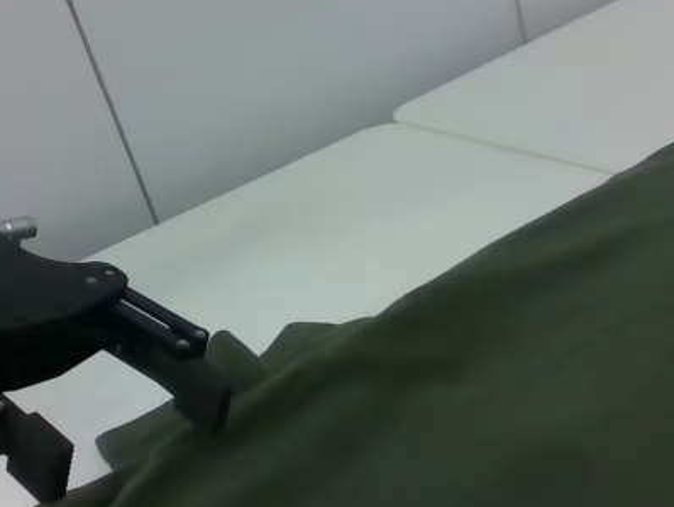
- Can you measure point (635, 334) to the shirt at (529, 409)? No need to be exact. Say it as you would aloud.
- Seventy-one millimetres
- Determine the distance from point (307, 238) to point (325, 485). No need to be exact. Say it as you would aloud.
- Two hundred ninety-one millimetres
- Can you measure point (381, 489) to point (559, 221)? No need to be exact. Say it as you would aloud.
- Two hundred forty-six millimetres
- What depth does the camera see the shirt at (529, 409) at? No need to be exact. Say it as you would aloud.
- Four hundred seventy-one millimetres
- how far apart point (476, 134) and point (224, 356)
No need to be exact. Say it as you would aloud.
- Three hundred twenty-four millimetres
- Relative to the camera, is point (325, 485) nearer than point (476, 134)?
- Yes
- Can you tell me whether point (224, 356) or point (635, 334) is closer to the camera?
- Point (635, 334)
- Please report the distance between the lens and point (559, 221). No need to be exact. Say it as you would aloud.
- Six hundred twenty-nine millimetres
